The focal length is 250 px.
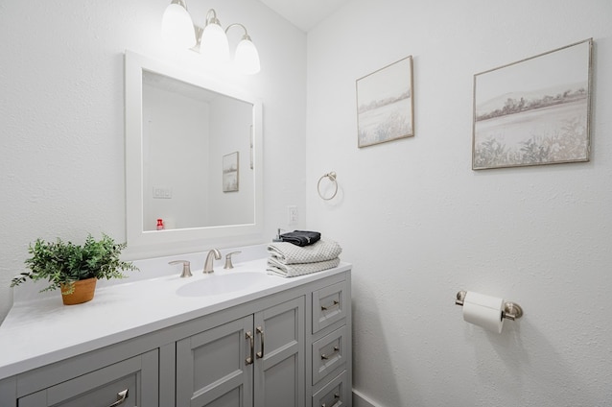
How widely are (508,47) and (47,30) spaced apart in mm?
1706

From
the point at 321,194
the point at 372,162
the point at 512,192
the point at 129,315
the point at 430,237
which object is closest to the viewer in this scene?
the point at 129,315

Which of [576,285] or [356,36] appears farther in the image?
[356,36]

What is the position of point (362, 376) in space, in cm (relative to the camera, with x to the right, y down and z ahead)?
(33, 101, 148)

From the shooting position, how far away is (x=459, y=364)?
3.66ft

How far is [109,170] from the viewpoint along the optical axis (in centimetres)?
102

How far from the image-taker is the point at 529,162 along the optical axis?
0.93 m

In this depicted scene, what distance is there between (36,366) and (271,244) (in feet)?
2.76

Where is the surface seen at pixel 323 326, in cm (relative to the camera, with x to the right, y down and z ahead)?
(8, 58, 119)

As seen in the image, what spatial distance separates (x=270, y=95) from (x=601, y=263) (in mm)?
1643

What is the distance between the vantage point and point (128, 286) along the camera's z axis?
1.00 metres

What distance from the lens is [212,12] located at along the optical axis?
1.28 m

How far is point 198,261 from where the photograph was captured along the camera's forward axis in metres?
1.24

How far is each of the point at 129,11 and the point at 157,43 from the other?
0.45 feet

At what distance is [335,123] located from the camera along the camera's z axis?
161 centimetres

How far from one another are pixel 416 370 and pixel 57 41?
2.05 m

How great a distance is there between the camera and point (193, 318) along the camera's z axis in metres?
0.77

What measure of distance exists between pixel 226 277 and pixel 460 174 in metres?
1.16

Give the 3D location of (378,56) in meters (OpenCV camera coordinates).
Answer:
(0.40, -0.81, 1.39)

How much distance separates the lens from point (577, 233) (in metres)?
0.86

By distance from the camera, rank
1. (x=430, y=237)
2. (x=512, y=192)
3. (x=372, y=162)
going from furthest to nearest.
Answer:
(x=372, y=162), (x=430, y=237), (x=512, y=192)

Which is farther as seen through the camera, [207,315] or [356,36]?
[356,36]

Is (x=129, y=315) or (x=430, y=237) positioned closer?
(x=129, y=315)
